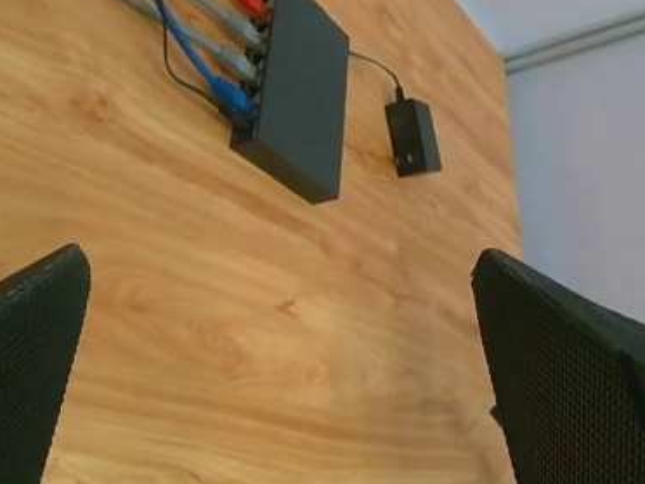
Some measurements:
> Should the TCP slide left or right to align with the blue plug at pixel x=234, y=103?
Left.
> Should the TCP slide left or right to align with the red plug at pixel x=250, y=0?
Left.
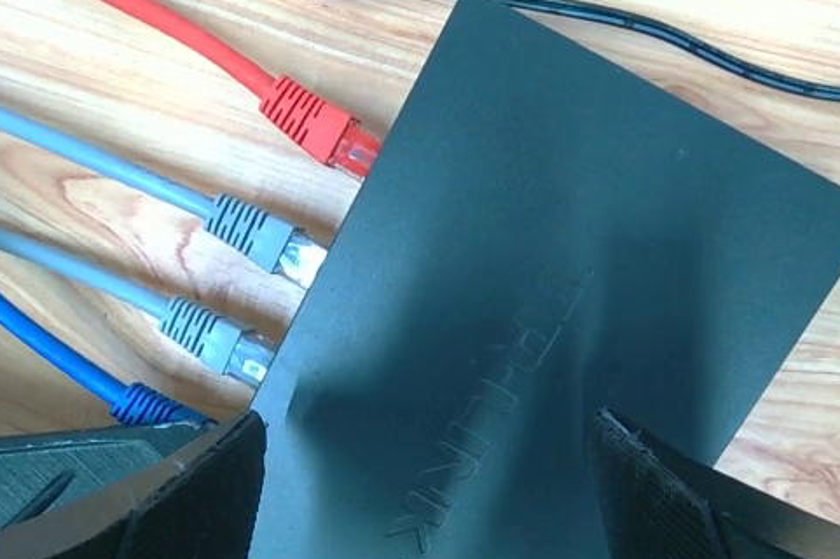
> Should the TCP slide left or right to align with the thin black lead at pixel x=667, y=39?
Right.
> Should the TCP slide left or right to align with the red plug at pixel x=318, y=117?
Left.
